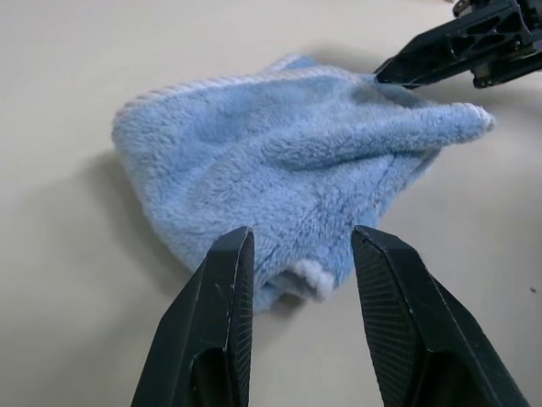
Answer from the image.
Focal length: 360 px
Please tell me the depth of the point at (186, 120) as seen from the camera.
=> 0.168 m
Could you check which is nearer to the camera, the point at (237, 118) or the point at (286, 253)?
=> the point at (286, 253)
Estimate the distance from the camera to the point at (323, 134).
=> 0.161 m
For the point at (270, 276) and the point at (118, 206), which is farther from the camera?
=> the point at (118, 206)
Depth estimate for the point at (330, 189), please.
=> 0.148 m
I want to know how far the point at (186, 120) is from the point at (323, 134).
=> 0.064 m
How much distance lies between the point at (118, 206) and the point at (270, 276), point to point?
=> 0.081 m
